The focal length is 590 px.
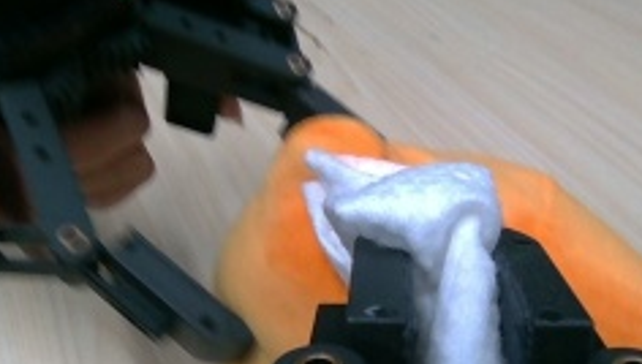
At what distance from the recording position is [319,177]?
13.2 centimetres

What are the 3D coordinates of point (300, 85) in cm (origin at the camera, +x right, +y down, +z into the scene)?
(-0.6, -2.9, 18.7)

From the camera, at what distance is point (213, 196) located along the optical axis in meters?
0.312

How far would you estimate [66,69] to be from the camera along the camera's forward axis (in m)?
0.174

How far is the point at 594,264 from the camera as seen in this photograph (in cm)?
10.1

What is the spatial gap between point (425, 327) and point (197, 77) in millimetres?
127

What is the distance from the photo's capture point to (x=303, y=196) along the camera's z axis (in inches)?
5.08

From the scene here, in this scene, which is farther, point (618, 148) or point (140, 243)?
point (618, 148)

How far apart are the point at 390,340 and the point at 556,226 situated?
2.07 inches

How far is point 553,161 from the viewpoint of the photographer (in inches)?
12.88

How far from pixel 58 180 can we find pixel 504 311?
0.367 ft

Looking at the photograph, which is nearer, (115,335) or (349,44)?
(115,335)

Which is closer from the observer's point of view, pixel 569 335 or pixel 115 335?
pixel 569 335

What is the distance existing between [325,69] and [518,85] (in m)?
0.129

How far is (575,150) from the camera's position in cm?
33.4

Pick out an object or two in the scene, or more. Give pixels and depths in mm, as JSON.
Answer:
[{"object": "plush toy", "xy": [607, 297], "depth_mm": 98}, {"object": "white wipe", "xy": [433, 259], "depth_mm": 91}]

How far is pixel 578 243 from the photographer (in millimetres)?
105

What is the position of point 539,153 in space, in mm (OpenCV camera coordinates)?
(127, -17, 332)
